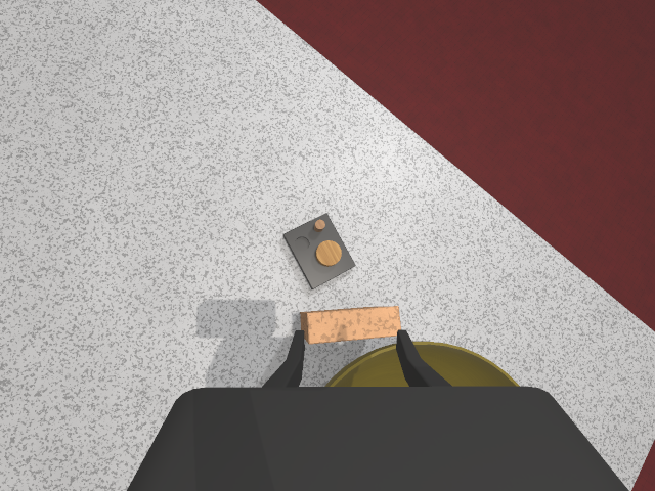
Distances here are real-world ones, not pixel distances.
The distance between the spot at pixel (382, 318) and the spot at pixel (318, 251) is 109 mm.
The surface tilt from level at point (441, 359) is 62 degrees.
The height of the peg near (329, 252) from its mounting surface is 10 mm.
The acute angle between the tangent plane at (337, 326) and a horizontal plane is 0 degrees.
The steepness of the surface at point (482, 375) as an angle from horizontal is 72 degrees.
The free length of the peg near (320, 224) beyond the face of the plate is 14 mm.
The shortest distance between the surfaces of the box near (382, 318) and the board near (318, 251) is 22 mm.
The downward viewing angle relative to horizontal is 77 degrees.
